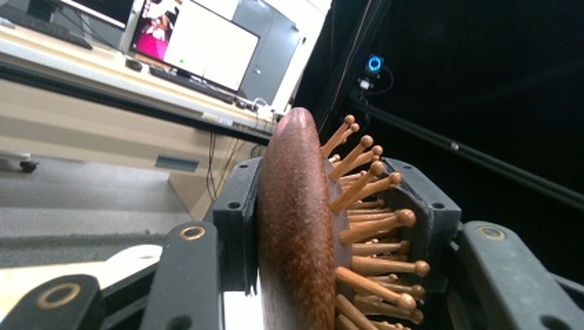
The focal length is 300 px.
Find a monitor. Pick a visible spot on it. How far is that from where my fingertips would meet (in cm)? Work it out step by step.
Where the fingertips would meet: at (318, 184), depth ~ 11.4 cm
Monitor: at (185, 37), depth ~ 155.9 cm
Ahead = object depth - fingertip depth = 155.9 - 11.4 = 144.5 cm
Right of the fingertips ~ -57.3 cm
Down from the fingertips ~ -67.7 cm
Distance = sqrt(ahead**2 + right**2 + down**2) = sqrt(144.5**2 + (-57.3)**2 + (-67.7)**2) = 169.5 cm
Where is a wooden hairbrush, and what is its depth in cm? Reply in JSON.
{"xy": [305, 252], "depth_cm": 6.8}
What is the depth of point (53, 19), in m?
1.370
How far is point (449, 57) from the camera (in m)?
1.231
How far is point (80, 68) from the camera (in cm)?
105.9
